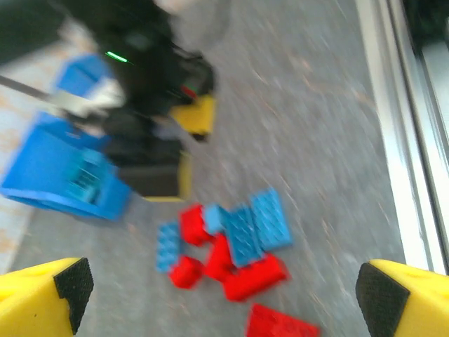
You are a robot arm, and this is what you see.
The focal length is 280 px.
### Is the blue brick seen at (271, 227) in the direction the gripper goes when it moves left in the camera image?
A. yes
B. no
B.

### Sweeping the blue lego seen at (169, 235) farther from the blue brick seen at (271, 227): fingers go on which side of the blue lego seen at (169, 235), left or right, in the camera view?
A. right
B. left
A.

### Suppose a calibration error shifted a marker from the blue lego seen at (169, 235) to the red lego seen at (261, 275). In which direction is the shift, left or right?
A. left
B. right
B.

